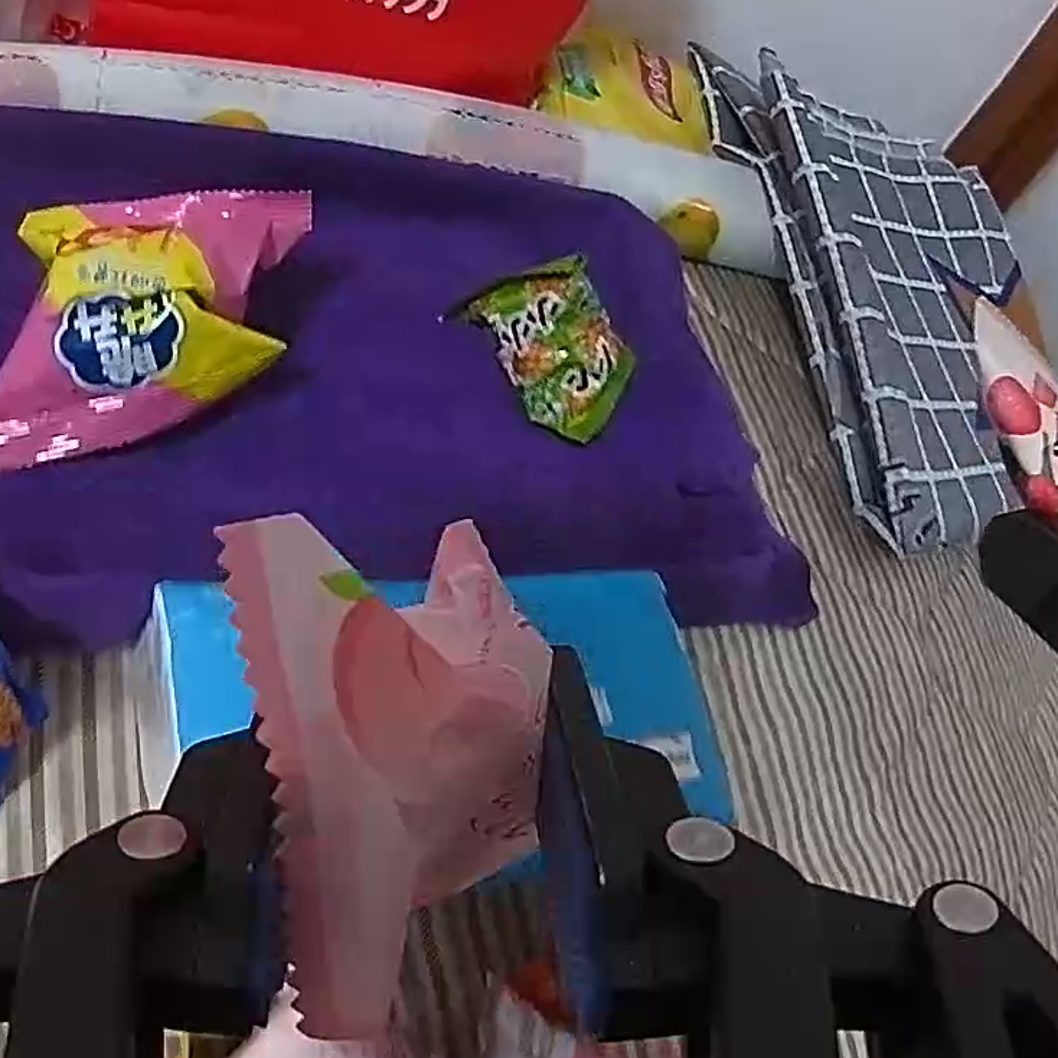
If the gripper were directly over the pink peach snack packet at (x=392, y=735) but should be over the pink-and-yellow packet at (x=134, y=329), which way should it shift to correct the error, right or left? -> left
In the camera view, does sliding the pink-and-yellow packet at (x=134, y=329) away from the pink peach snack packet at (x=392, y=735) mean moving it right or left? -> left
